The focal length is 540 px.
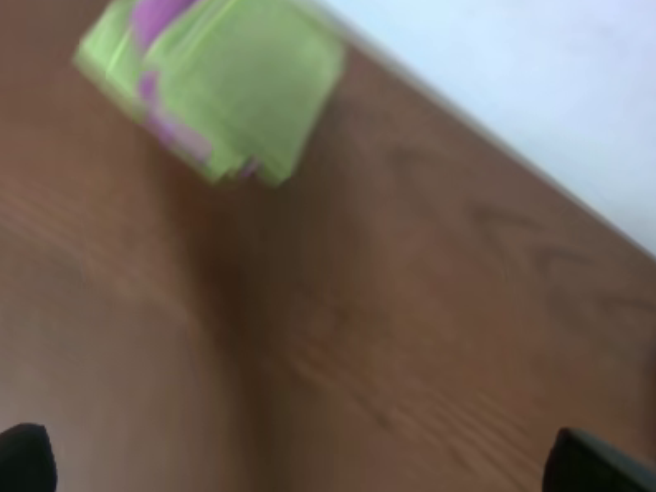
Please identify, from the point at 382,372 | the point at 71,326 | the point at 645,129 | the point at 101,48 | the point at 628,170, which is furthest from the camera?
the point at 628,170

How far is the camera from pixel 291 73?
17.10 inches

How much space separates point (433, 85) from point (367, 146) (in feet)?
0.413

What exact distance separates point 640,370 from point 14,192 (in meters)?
0.702

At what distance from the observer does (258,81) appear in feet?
1.371

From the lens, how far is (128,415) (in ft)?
1.256

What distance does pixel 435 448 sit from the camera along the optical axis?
50.2 centimetres

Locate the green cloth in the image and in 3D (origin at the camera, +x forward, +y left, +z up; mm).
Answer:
[220,70], at (403, 81, 132)

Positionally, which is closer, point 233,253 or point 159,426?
point 159,426

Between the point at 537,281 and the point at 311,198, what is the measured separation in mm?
292

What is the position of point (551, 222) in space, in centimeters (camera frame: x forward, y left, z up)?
(66.2, -26.6, 2.8)

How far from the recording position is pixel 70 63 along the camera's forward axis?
43.1 centimetres

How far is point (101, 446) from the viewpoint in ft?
1.211

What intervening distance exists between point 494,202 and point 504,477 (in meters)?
0.294

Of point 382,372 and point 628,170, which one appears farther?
point 628,170

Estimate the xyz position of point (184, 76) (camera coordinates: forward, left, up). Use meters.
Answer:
(0.389, 0.105, 0.123)

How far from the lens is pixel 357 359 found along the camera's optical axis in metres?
0.487

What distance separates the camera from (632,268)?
0.713 m
